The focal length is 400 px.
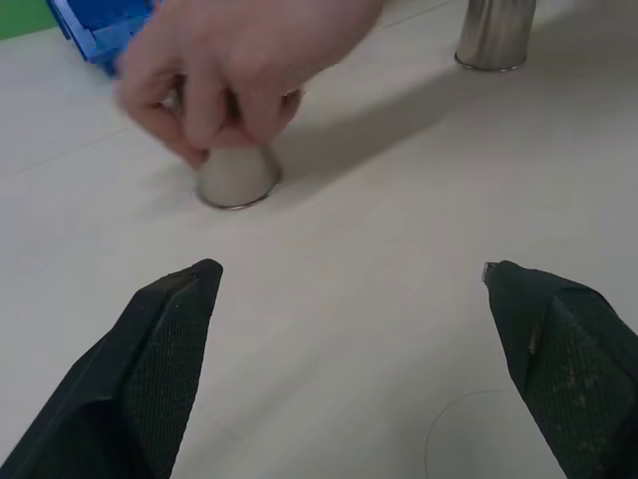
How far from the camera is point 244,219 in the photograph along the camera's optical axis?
237 millimetres

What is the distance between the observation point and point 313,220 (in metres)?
0.231

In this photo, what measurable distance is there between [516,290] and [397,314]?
0.098 metres

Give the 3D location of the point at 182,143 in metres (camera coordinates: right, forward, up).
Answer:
(-0.075, 0.219, 0.055)

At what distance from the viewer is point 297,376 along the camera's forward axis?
165 millimetres

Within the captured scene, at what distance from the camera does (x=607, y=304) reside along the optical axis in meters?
0.070

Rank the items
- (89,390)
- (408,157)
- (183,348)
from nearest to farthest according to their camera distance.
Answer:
(89,390)
(183,348)
(408,157)

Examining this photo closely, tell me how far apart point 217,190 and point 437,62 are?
0.236 metres

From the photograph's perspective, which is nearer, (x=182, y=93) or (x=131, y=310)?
(x=131, y=310)

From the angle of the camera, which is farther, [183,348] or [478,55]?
[478,55]

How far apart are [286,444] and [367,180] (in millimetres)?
160

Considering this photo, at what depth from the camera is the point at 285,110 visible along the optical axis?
20.7cm

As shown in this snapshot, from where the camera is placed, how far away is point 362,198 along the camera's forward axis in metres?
0.239

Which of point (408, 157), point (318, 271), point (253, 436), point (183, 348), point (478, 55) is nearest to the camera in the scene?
point (183, 348)

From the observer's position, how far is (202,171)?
234 mm

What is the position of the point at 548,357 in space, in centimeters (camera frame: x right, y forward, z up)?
(4.3, 7.3, -2.2)

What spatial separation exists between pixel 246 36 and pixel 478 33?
0.770 feet

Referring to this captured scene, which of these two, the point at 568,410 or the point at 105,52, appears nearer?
the point at 568,410

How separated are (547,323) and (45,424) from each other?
0.276 ft

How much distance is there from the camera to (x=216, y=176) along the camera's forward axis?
0.232 m

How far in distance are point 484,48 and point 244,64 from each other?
0.239m

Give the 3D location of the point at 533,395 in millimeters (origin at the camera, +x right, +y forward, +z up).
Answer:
(43, 78, -31)

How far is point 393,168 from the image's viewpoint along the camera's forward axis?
25.5 cm
